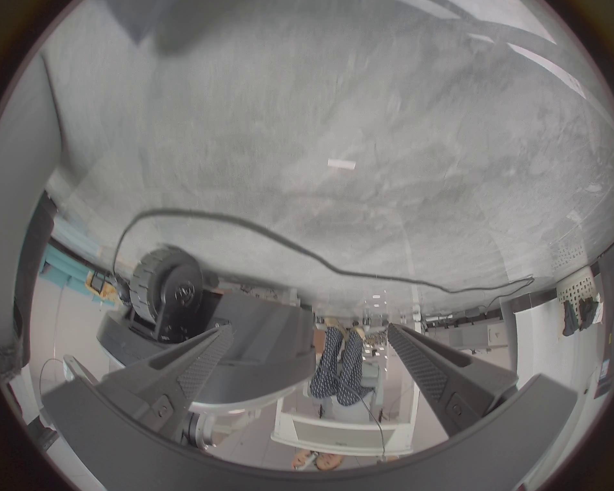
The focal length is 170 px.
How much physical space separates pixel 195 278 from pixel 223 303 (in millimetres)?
75

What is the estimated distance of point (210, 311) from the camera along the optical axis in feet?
0.889

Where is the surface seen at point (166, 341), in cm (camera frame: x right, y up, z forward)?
(-22.0, -15.0, 19.0)

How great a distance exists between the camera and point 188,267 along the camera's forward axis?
256 millimetres

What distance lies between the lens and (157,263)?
20.7 centimetres

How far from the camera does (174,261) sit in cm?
23.1

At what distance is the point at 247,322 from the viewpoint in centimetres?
25.9

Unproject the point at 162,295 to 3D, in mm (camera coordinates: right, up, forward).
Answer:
(-220, -76, 199)

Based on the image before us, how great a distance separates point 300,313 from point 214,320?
0.189 metres

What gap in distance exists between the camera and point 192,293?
0.266 metres

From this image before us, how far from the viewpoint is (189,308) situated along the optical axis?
0.255m

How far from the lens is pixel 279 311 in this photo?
314mm

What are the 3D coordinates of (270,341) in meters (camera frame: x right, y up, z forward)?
(-0.065, -0.171, 0.269)

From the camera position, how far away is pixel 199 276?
29.0 cm

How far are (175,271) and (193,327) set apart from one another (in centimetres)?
11.7
